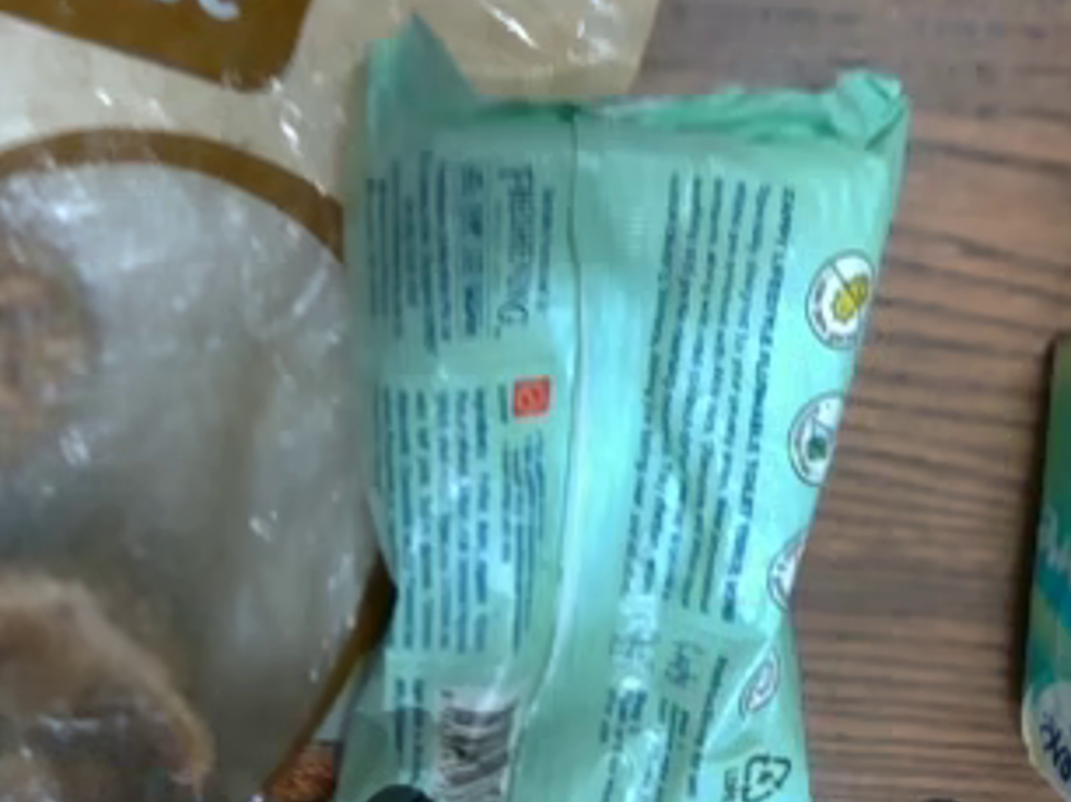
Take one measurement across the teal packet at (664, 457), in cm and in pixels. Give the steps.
Real span ≈ 6.2 cm
Edge pixels: (371, 426), (823, 475)
Apparent span = √((823 − 371)² + (475 − 426)²) = 455 px
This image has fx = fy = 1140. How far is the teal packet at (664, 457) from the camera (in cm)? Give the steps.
Distance from the camera = focal length × real span / apparent span = 1140 × 6.2 / 455 = 15.5 cm
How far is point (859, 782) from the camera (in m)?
0.200
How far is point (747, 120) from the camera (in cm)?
14.5
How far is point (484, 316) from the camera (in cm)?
14.4
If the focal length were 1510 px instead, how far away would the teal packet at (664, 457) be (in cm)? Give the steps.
Distance from the camera = focal length × real span / apparent span = 1510 × 6.2 / 455 = 20.6 cm
